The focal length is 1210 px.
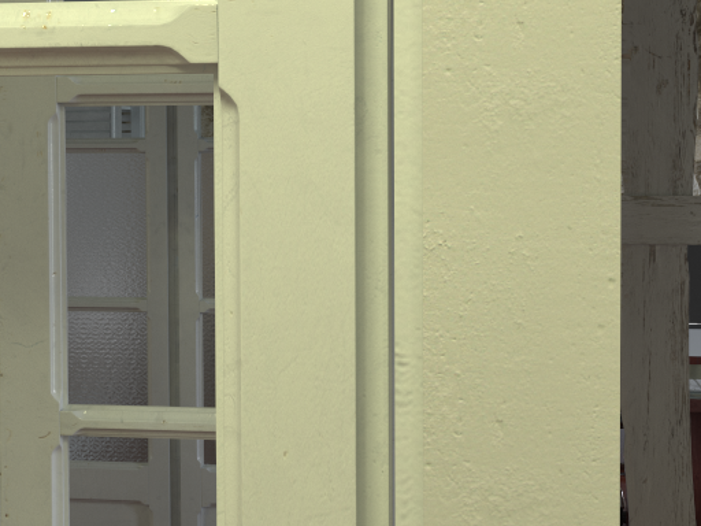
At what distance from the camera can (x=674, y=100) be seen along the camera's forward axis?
118 inches

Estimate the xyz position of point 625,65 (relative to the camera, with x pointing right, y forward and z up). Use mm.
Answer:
(668, 3000, 485)

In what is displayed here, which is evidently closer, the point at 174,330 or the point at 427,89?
the point at 427,89

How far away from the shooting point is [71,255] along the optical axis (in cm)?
311

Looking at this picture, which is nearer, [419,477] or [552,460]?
[552,460]

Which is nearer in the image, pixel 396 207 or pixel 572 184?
pixel 572 184

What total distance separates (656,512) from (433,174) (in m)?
2.66

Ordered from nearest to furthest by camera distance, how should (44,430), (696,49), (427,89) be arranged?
(427,89)
(44,430)
(696,49)

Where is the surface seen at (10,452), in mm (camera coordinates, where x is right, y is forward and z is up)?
(-450, 1595, -251)

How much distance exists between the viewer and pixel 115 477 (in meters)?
3.16

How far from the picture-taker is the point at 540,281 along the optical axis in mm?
638

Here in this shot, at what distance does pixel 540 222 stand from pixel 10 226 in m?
1.08

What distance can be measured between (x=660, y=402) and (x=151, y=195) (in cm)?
136

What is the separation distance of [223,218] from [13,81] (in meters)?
0.95

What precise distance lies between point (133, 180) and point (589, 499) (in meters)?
2.55

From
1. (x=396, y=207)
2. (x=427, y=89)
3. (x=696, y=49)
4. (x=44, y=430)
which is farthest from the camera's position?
(x=696, y=49)

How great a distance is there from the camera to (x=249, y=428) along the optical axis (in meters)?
0.69

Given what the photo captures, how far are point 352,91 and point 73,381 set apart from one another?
262 cm

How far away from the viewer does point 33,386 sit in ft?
5.20

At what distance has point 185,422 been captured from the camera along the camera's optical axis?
1577 mm

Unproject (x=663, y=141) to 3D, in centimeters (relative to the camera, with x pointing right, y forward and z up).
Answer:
(76, 302, 30)

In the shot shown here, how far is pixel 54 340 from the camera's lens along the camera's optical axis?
1.58 metres

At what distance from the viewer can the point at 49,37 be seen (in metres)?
0.68
